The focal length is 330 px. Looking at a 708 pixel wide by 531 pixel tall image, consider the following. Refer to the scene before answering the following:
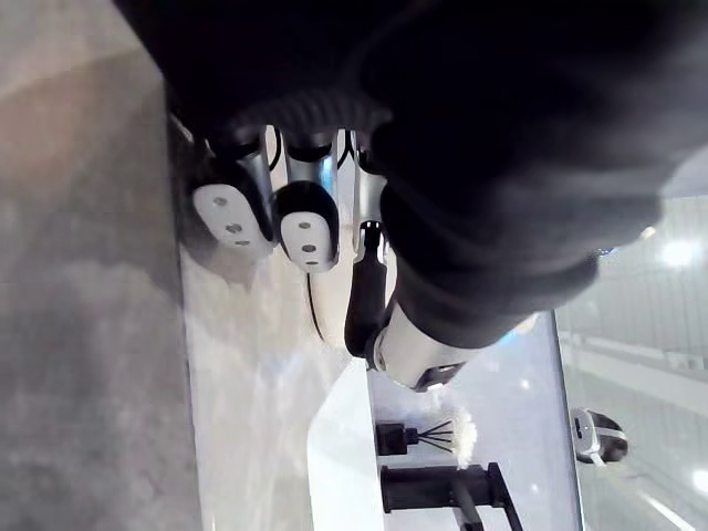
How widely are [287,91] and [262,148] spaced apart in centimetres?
3.3

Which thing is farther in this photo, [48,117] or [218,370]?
[218,370]

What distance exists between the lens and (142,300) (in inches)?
3.74

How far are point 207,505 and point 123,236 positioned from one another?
0.310ft

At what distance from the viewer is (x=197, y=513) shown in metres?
0.11

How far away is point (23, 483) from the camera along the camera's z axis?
0.205ft

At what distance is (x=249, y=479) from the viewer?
0.15 meters

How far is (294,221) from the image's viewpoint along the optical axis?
104 millimetres

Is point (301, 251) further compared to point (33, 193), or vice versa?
point (301, 251)

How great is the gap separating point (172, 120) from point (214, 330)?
87 mm

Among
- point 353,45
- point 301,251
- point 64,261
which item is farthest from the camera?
point 301,251

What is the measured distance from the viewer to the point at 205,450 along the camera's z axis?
4.98 inches

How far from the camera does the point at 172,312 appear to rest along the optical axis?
0.11 m

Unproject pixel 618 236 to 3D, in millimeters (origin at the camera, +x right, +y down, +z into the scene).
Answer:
(46, -7, 61)

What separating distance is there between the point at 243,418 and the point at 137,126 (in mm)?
129

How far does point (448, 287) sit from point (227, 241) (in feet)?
0.38

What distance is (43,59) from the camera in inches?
2.74

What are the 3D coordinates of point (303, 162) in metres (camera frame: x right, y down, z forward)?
(-0.018, -0.034, 0.099)

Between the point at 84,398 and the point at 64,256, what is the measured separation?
3.4 centimetres

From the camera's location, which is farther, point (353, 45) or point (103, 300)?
point (103, 300)

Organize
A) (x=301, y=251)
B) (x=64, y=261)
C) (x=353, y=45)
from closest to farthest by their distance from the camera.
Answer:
(x=353, y=45), (x=64, y=261), (x=301, y=251)

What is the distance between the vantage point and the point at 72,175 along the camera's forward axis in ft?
0.24

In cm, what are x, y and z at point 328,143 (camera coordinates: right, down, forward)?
(-1.0, -3.8, 9.5)
